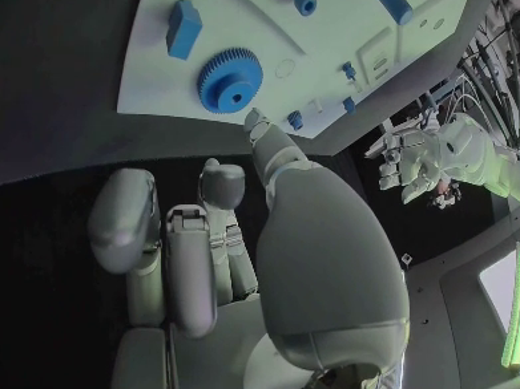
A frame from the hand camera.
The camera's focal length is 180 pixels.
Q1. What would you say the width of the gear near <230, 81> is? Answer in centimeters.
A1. 5.6 cm.

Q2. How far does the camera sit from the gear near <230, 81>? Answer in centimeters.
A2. 13.1 cm.

